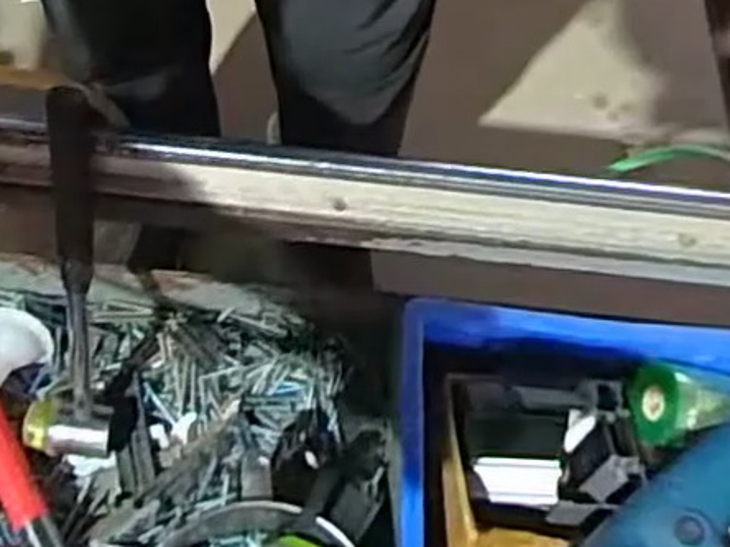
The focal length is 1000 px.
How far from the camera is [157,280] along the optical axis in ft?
2.258

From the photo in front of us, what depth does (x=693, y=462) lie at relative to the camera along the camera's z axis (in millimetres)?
602

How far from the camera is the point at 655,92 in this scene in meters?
1.441

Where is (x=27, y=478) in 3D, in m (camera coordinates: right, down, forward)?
(-0.222, 0.133, 0.656)

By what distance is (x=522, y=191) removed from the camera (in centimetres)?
60.7

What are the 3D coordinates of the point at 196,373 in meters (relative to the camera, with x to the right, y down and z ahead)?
(-0.122, 0.070, 0.721)

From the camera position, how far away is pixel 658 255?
1.981 ft

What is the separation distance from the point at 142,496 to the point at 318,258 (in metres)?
0.722

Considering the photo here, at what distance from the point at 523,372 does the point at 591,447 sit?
0.210 ft

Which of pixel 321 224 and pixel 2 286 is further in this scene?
pixel 2 286

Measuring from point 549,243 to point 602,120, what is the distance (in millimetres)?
872

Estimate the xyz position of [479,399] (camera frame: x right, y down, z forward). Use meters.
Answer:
(0.070, 0.078, 0.664)

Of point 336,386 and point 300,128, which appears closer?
point 336,386

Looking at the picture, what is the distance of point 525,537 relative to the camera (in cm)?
64.4

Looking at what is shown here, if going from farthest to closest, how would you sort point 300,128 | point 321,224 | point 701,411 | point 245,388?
point 300,128 > point 245,388 > point 701,411 > point 321,224

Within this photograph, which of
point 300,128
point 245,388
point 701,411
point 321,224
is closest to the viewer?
point 321,224

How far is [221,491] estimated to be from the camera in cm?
70.9

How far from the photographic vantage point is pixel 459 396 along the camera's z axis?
659 mm

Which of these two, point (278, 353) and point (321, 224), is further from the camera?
point (278, 353)

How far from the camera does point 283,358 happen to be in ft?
2.411

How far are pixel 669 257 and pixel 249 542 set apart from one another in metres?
0.313

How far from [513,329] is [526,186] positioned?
0.103 metres

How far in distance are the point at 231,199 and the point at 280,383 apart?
20.3 centimetres
